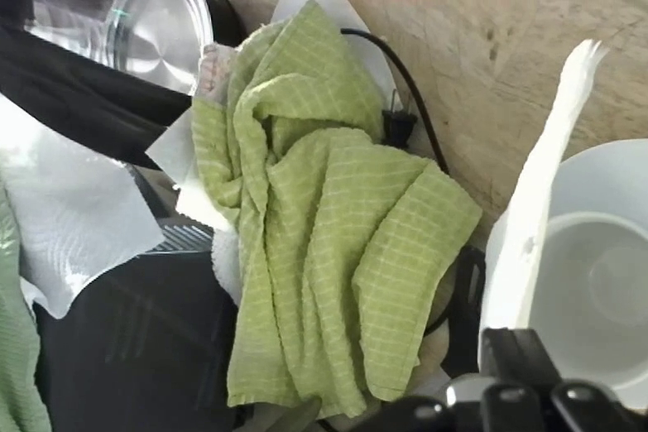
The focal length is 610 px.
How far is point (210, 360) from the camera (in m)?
0.531
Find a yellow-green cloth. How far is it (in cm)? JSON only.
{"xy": [350, 214], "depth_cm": 46.2}
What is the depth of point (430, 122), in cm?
46.3
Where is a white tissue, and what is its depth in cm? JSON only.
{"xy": [82, 212], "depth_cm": 41.3}
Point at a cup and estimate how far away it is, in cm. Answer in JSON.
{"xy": [615, 315], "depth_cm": 39.1}
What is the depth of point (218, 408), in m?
0.572
